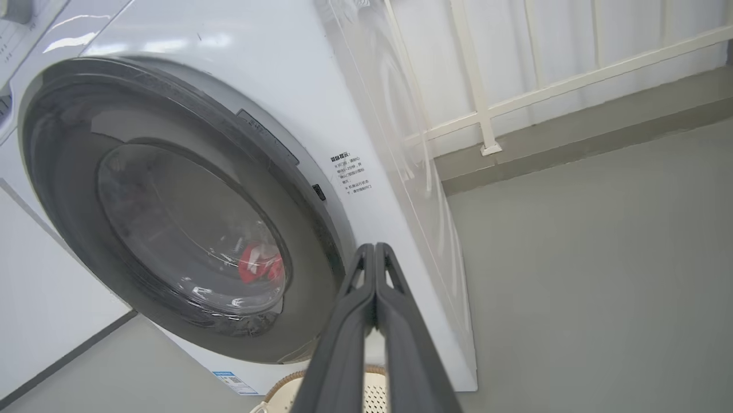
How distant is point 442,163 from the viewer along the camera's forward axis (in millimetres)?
1307

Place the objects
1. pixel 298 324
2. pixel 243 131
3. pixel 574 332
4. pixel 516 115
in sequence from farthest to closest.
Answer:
pixel 516 115, pixel 574 332, pixel 298 324, pixel 243 131

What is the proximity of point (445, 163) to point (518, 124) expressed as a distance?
0.350 metres

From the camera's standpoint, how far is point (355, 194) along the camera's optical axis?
1.052 ft

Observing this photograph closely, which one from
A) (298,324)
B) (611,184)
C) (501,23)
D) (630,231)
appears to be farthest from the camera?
(501,23)

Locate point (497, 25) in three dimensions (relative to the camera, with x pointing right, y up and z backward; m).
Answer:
(0.495, 0.763, -1.025)

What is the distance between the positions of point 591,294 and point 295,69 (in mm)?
712

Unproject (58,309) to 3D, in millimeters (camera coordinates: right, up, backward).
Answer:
(-1671, -435, -1454)

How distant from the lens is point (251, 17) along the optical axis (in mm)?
241

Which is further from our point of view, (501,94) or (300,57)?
(501,94)

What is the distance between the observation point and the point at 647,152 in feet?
2.891

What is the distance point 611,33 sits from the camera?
0.940 metres

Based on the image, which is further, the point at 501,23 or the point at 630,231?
the point at 501,23

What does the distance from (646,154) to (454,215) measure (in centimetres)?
63.8

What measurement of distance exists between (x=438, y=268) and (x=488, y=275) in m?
0.391

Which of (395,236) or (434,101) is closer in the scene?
(395,236)

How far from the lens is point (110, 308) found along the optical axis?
5.074 ft

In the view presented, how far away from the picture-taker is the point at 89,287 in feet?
4.835

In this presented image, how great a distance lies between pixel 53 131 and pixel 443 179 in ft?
3.632

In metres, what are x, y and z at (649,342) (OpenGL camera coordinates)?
(0.508, -0.201, -0.475)

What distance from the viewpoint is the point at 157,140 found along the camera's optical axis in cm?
30.1

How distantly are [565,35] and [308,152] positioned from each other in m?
1.219

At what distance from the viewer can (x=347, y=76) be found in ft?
0.879
